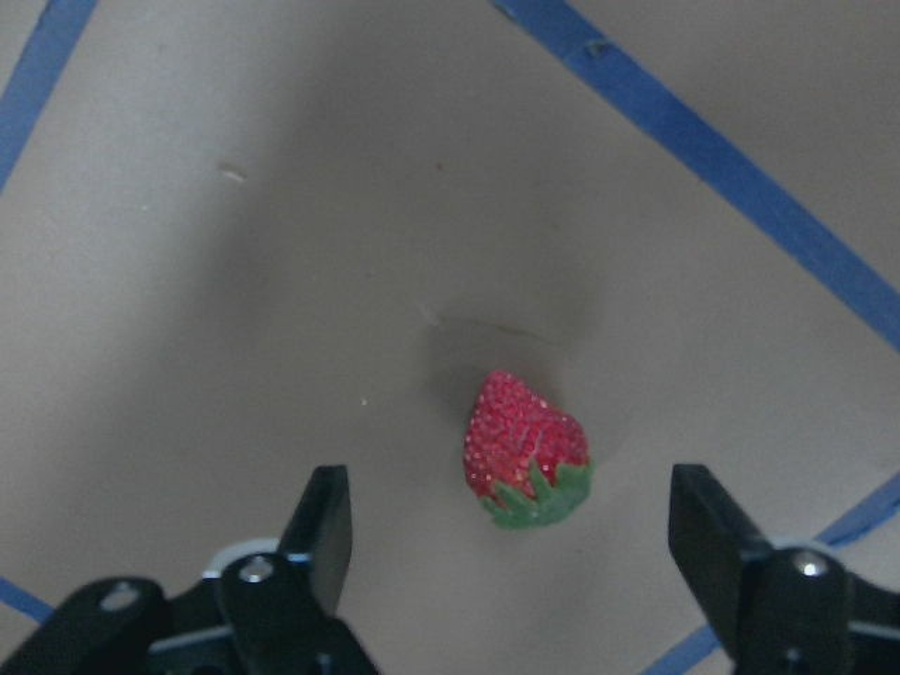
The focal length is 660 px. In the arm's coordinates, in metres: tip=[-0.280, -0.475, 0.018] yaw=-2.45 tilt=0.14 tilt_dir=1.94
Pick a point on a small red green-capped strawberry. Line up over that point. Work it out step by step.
Small red green-capped strawberry: pixel (523, 452)
Going straight down, the gripper lands at: (508, 493)
Offset right in the picture ≈ 0.003 m
Offset up in the picture ≈ 0.009 m
Picture right, in the arm's axes = (cos(yaw), sin(yaw)) = (cos(-2.45), sin(-2.45)) = (-0.770, -0.638)
Picture up, in the arm's axes = (-sin(yaw), cos(yaw)) = (0.638, -0.770)
Move = offset right × picture right + offset up × picture up = 0.003 × (-0.770, -0.638) + 0.009 × (0.638, -0.770) = (0.003, -0.009) m
Target = tip + move = (-0.280, -0.475) + (0.003, -0.009) = (-0.277, -0.484) m
Distance to move = √(0.003² + (-0.009)²) = 0.009 m
Already lined up (within 0.02 m)? 0.009 < 0.02, so yes
